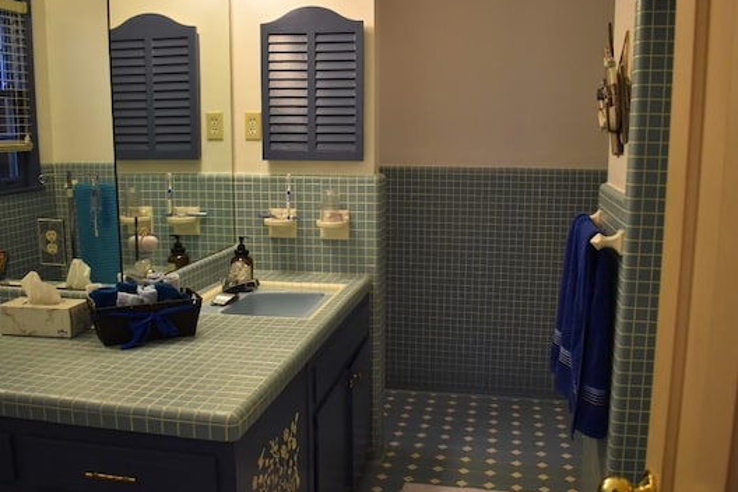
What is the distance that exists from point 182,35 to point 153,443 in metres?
1.60

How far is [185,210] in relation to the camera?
8.78 ft

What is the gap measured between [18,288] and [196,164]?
2.69 feet

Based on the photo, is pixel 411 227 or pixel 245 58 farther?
pixel 411 227

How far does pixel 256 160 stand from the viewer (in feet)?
9.77

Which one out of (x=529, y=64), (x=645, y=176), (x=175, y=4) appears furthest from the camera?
(x=529, y=64)

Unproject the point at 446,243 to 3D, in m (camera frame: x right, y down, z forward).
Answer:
(0.41, -0.01, 3.79)

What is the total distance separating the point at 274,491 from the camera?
1.84 metres

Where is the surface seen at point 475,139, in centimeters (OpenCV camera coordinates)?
(56, -56, 371)

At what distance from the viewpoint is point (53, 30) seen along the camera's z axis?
2.09m

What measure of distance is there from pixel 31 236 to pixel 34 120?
345mm

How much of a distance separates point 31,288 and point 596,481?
183 cm

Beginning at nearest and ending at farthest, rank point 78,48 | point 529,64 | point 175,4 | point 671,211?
point 671,211, point 78,48, point 175,4, point 529,64

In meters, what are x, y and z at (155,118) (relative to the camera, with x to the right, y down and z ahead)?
(-0.74, -0.44, 2.49)

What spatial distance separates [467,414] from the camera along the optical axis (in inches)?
143

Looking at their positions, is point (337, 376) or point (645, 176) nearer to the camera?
point (645, 176)

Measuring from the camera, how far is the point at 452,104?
12.1ft

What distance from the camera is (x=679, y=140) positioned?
93 cm

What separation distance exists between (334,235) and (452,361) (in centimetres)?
132

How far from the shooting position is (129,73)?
233 cm

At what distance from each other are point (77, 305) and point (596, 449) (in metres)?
1.67

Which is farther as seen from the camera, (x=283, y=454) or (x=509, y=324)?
(x=509, y=324)

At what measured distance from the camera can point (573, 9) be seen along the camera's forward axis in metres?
3.52
